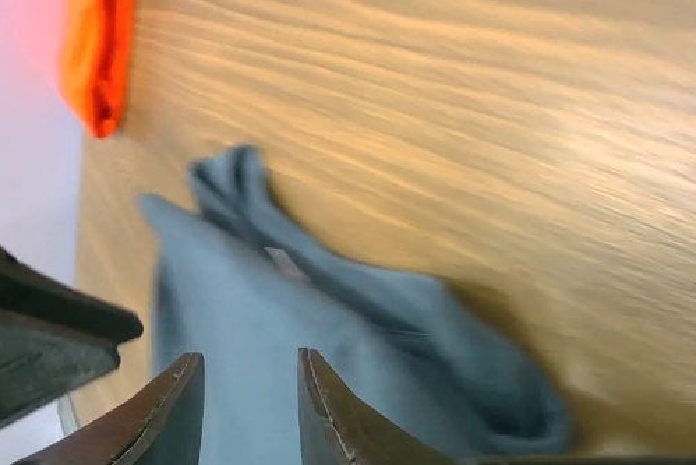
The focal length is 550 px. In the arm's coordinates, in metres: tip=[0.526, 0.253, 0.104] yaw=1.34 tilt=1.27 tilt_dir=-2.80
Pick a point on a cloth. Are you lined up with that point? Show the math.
Cloth: at (395, 334)
Where the gripper would land if lowered vertically: (410, 352)
Error right in the image ≈ -0.012 m
Error up in the image ≈ 0.006 m
Image right, in the arm's axes = (cos(yaw), sin(yaw)) = (cos(1.34), sin(1.34)) = (0.229, 0.973)
Image up, in the arm's axes = (-sin(yaw), cos(yaw)) = (-0.973, 0.229)
Move = error right × image right + error up × image up = -0.012 × (0.229, 0.973) + 0.006 × (-0.973, 0.229) = (-0.009, -0.010) m
Goal = tip + move = (0.526, 0.253) + (-0.009, -0.010) = (0.517, 0.243) m
Length of the move = √((-0.009)² + (-0.010)²) = 0.013 m
Lined up (within 0.02 m)? 0.013 < 0.02, so yes
